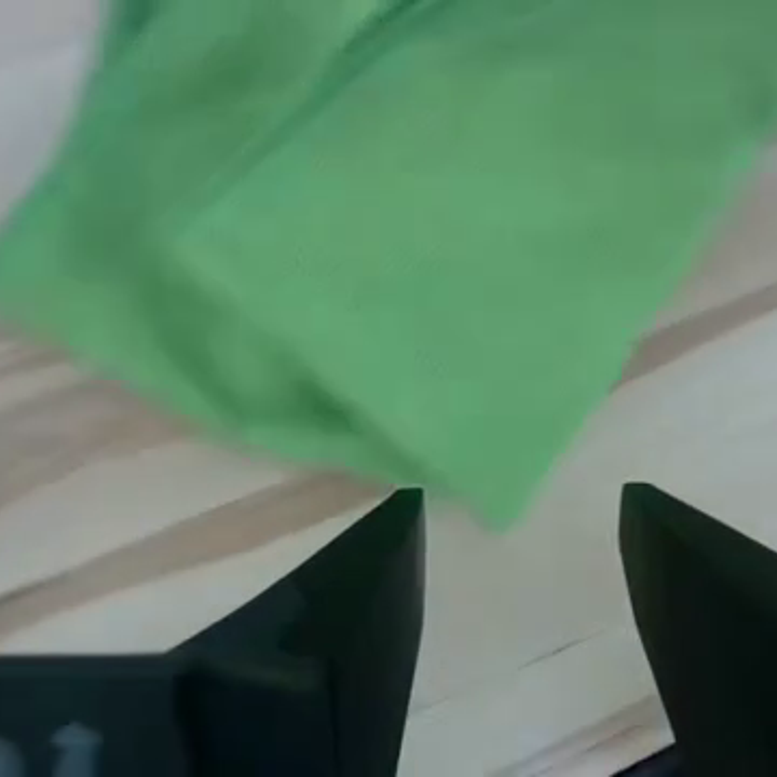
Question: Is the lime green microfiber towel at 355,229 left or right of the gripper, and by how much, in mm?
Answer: Left by 39 mm.

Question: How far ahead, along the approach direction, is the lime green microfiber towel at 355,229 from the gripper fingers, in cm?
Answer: Approx. 10.5 cm.

